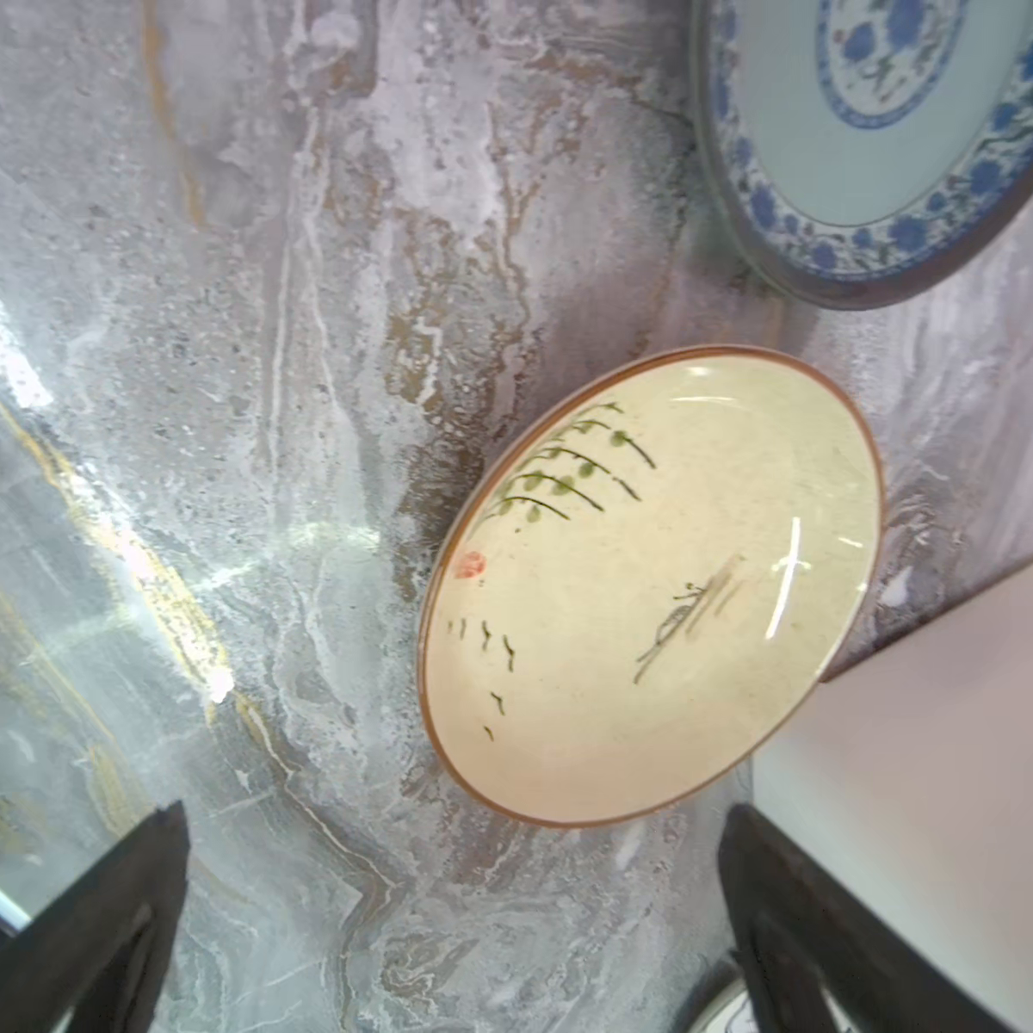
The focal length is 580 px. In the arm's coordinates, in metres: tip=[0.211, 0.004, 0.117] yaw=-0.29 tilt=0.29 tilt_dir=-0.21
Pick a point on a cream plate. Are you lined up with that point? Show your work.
Cream plate: pixel (654, 590)
Where the gripper would land: (350, 526)
Offset right in the picture ≈ 0.116 m
Offset up in the picture ≈ -0.039 m
Picture right, in the arm's axes = (cos(yaw), sin(yaw)) = (cos(-0.29), sin(-0.29)) = (0.958, -0.286)
Picture up, in the arm's axes = (-sin(yaw), cos(yaw)) = (0.286, 0.958)
Move = offset right × picture right + offset up × picture up = 0.116 × (0.958, -0.286) + (-0.039) × (0.286, 0.958) = (0.100, -0.071) m
Target = tip + move = (0.211, 0.004) + (0.100, -0.071) = (0.311, -0.067) m
Distance to move = √(0.100² + (-0.071)²) = 0.123 m
Lined up (within 0.02 m)? 0.123 ≥ 0.02, so no
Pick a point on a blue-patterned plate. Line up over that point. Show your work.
Blue-patterned plate: pixel (887, 134)
Where the gripper would land: (350, 526)
Offset right in the picture ≈ 0.177 m
Offset up in the picture ≈ 0.108 m
Picture right, in the arm's axes = (cos(yaw), sin(yaw)) = (cos(-0.29), sin(-0.29)) = (0.958, -0.286)
Picture up, in the arm's axes = (-sin(yaw), cos(yaw)) = (0.286, 0.958)
Move = offset right × picture right + offset up × picture up = 0.177 × (0.958, -0.286) + 0.108 × (0.286, 0.958) = (0.200, 0.053) m
Target = tip + move = (0.211, 0.004) + (0.200, 0.053) = (0.411, 0.057) m
Distance to move = √(0.200² + 0.053²) = 0.207 m
Lined up before the move (within 0.02 m)? 0.207 ≥ 0.02, so no
